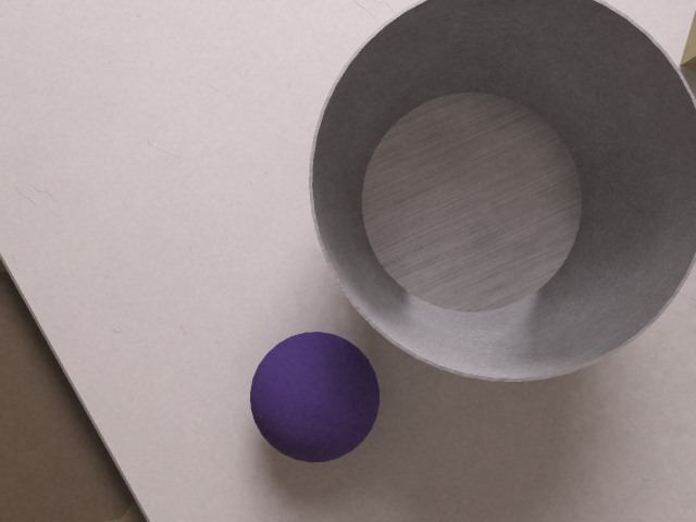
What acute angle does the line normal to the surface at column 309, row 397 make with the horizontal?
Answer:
82 deg
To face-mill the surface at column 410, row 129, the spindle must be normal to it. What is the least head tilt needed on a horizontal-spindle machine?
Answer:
90 deg
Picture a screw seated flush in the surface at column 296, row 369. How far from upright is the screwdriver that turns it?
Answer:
35 deg
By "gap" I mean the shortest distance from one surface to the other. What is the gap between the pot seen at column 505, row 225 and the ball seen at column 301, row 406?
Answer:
30 millimetres
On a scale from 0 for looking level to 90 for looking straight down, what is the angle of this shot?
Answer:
89 deg
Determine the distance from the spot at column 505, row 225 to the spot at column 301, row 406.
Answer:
152 millimetres
